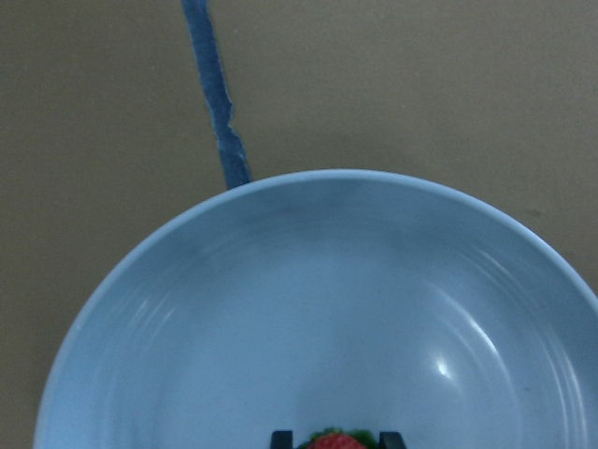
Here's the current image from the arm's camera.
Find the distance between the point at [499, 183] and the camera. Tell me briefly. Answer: 160 mm.
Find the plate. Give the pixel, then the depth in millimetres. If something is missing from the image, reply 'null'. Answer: [187, 309], 155 mm
